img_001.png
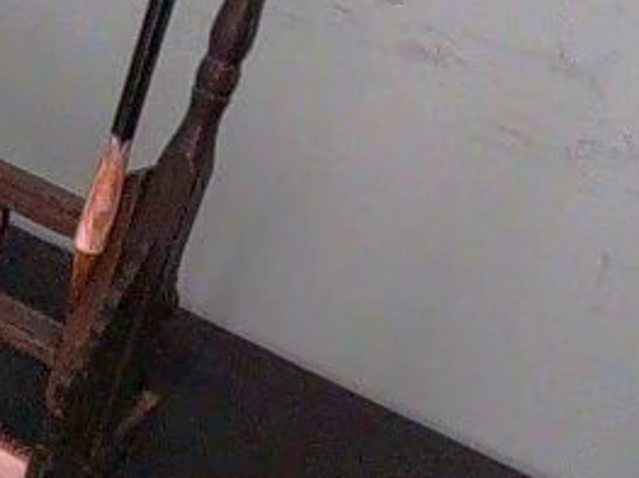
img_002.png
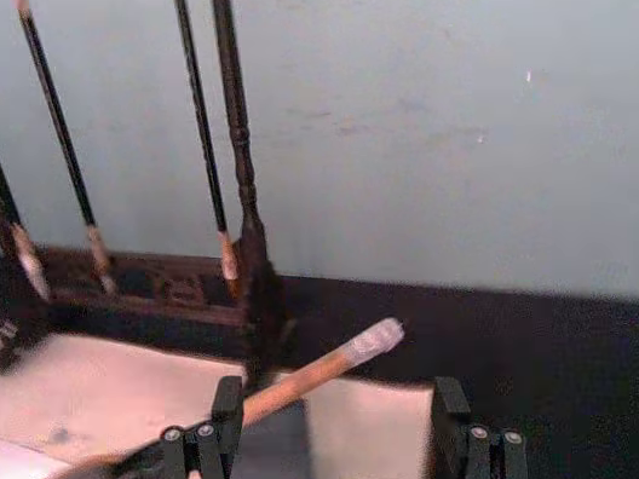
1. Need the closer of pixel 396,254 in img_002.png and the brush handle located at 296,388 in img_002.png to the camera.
The brush handle located at 296,388 in img_002.png.
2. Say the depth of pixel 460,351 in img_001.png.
460 mm.
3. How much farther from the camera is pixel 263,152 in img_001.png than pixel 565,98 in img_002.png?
68 mm.
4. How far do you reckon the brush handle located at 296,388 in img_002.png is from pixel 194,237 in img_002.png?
350 mm.
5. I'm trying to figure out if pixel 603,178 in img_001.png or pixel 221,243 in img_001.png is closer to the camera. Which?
Pixel 603,178 in img_001.png.
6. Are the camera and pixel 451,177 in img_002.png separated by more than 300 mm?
Yes.
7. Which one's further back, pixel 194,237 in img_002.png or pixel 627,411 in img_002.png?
Pixel 194,237 in img_002.png.
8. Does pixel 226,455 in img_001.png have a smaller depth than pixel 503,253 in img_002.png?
Yes.
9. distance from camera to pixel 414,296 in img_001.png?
459 mm.
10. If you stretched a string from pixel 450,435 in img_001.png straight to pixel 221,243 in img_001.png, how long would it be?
149 mm.
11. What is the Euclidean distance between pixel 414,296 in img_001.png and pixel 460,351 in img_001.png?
35 mm.
